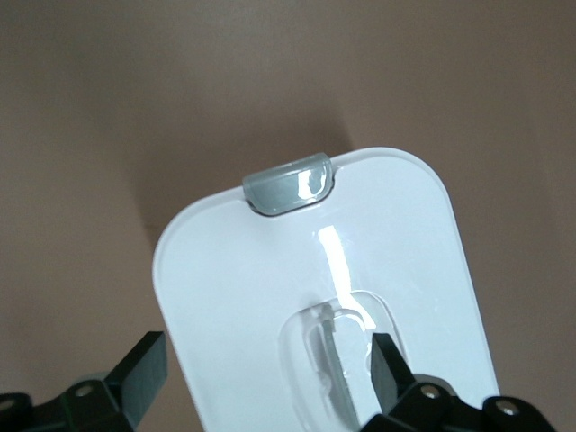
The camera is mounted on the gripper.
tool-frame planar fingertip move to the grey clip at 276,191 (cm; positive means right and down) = +0.0, -7.5
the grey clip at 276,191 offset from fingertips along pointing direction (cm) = 9.1
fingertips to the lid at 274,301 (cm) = 9.8
